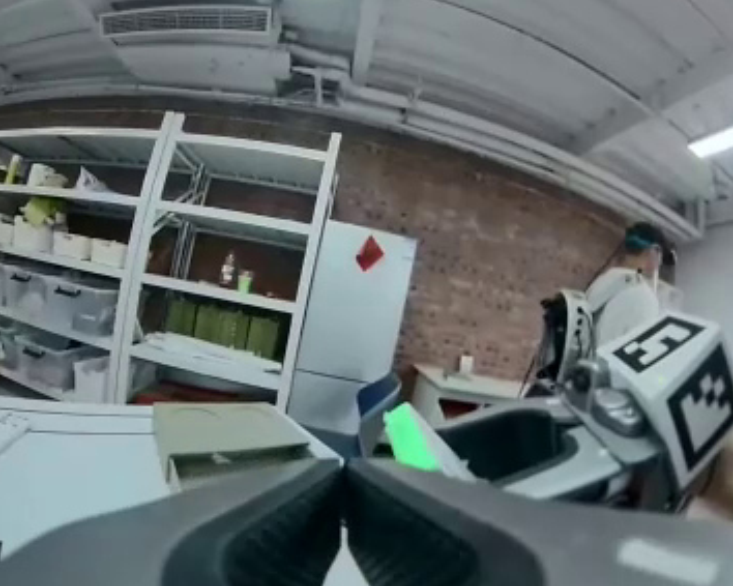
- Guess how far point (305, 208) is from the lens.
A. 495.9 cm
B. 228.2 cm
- B
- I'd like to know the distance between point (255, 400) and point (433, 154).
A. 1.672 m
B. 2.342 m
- B
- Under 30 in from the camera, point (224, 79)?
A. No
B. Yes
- A
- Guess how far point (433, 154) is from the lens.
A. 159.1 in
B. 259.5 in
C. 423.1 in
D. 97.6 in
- D
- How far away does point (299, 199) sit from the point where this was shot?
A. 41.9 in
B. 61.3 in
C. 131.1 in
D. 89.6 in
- D
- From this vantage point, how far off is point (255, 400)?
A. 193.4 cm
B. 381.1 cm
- A
